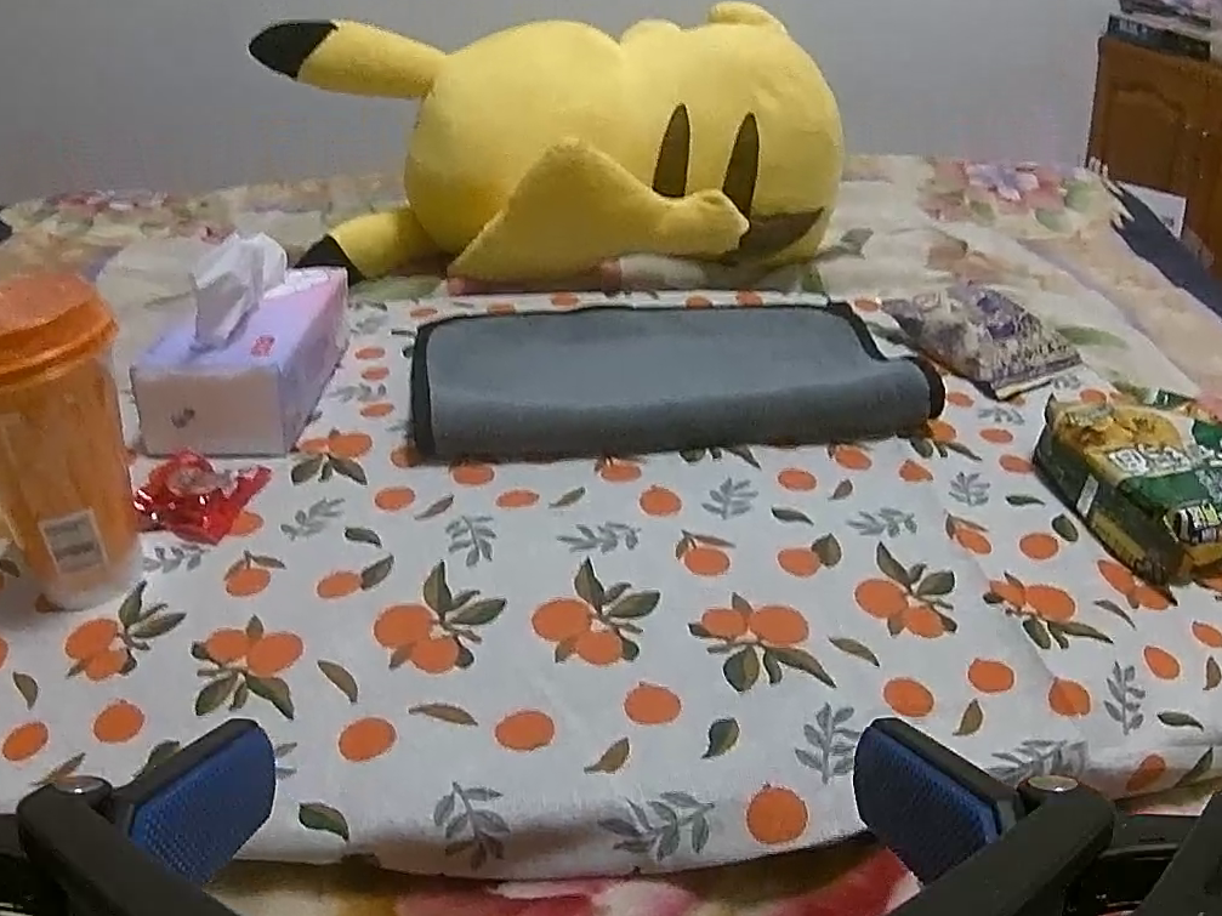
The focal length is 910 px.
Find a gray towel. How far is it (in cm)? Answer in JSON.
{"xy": [665, 383], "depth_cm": 51.6}
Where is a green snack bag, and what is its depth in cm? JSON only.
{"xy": [1169, 487], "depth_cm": 39.3}
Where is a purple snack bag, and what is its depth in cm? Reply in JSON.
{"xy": [987, 341], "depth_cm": 56.8}
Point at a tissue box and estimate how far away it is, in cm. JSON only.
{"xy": [239, 377], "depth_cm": 45.7}
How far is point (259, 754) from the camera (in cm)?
13.3
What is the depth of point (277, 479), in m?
0.462
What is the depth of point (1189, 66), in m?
1.330
